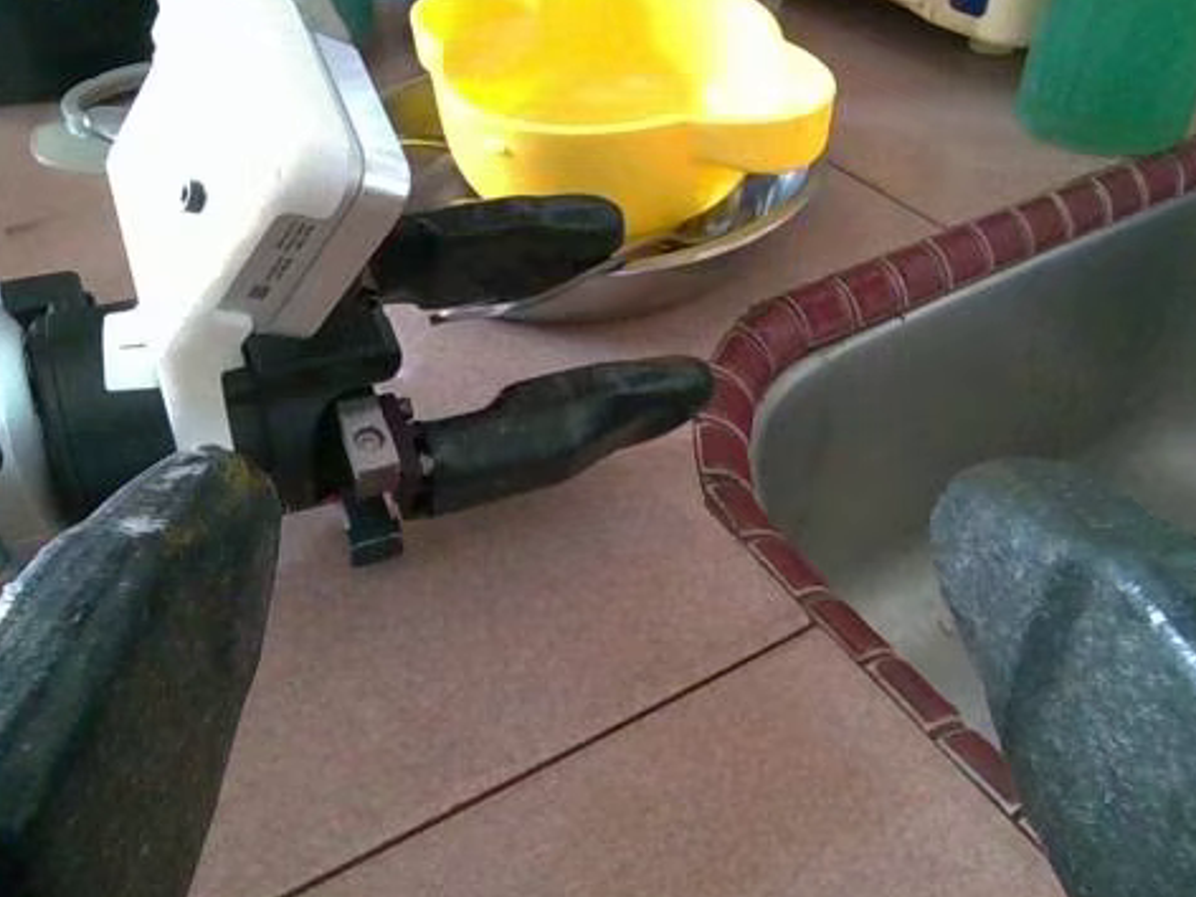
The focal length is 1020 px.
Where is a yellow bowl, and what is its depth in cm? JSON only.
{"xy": [639, 89], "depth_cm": 34.8}
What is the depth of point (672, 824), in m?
0.19
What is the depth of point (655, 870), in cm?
18.0
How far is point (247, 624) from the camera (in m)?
0.09
